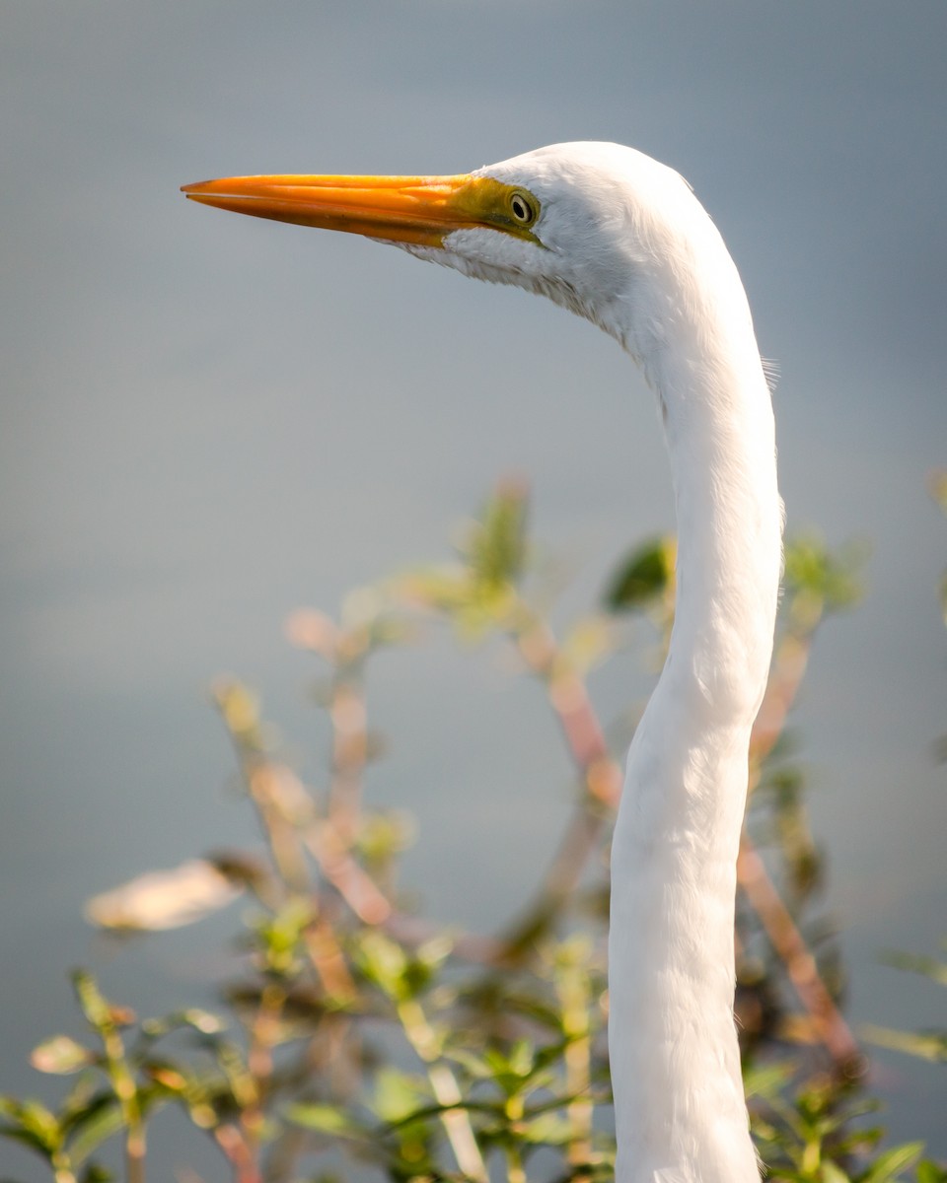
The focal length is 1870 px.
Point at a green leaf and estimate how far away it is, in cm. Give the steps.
Location: (499, 537)
Edges: (487, 587), (513, 481)
Span in pixels = sqrt((513 - 487)^2 + (587 - 481)^2) = 109 px
Real span: about 4.5 cm
Depth = focal length * real span / span in pixels = 1870 * 4.5 / 109 = 77.2 cm
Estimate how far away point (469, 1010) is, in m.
0.874
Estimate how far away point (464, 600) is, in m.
0.769
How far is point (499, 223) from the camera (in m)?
0.482
